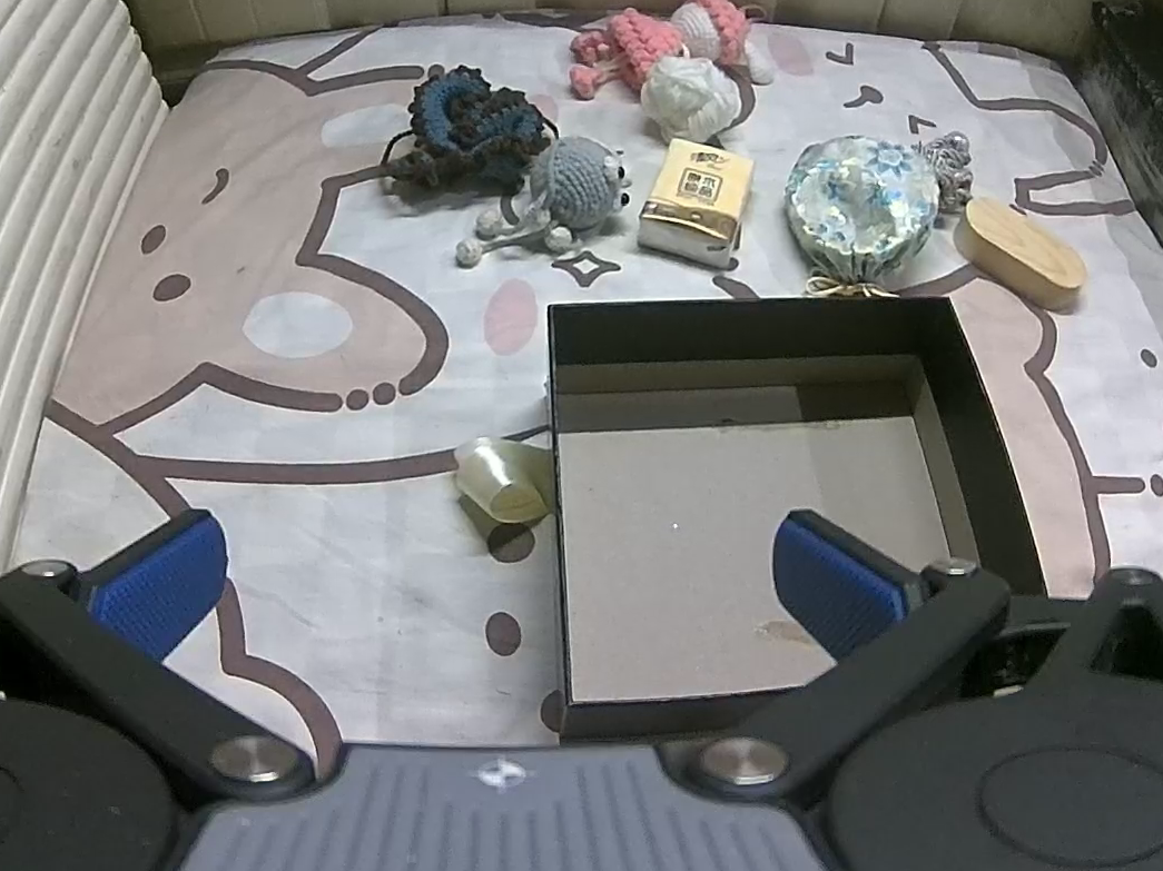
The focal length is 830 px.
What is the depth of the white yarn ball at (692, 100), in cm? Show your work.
True span ≈ 5.8 cm
Endpoints: (663, 58), (716, 134)
Apparent span = √((716 - 663)² + (134 - 58)²) = 93 px
Depth = focal length · true span / apparent span = 830 · 5.8 / 93 = 51.8 cm
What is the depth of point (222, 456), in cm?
40.6
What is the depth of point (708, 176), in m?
0.466
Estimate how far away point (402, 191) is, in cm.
50.6
